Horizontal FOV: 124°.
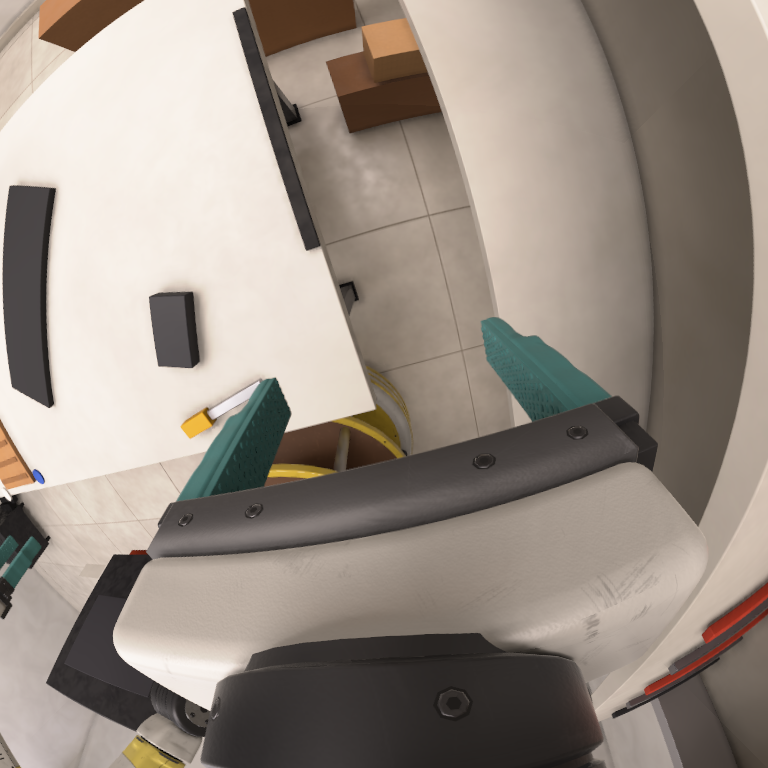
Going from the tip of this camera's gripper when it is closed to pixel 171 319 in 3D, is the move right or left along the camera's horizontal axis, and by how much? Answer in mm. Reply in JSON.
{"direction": "left", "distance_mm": 301}

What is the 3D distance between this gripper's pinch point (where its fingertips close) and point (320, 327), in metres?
0.314

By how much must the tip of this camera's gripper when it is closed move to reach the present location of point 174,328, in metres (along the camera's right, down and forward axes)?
(-0.298, -0.071, 0.259)

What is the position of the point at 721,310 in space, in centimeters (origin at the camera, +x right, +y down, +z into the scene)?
(58.6, -12.8, 41.1)

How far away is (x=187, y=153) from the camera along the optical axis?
0.365m

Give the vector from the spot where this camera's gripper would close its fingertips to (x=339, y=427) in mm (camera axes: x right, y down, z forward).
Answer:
(-112, 119, 710)

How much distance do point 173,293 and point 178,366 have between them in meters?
0.108

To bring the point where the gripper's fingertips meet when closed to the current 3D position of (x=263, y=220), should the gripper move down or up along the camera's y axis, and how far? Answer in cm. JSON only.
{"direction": "up", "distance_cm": 20.6}

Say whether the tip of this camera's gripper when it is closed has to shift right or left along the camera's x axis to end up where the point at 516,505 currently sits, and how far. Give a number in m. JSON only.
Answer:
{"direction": "right", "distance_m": 0.023}

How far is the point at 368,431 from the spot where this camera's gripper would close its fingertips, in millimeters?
730

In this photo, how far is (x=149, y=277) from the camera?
17.22 inches

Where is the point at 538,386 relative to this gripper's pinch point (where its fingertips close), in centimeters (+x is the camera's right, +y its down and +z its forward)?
(5.2, 0.9, -7.6)

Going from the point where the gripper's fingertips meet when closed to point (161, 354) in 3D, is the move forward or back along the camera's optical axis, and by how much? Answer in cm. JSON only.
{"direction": "forward", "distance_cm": 27.5}

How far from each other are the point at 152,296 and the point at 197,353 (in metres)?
0.111

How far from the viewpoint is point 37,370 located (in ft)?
1.554

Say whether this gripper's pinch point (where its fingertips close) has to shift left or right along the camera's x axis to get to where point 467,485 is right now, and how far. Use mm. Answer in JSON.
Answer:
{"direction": "right", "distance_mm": 17}

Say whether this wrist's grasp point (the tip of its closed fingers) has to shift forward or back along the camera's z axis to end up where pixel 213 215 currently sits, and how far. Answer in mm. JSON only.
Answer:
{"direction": "forward", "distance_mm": 222}

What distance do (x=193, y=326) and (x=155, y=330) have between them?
6.1 cm

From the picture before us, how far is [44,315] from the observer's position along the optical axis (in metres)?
0.440

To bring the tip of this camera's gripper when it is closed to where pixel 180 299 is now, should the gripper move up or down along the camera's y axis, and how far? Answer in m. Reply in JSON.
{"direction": "up", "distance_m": 0.109}
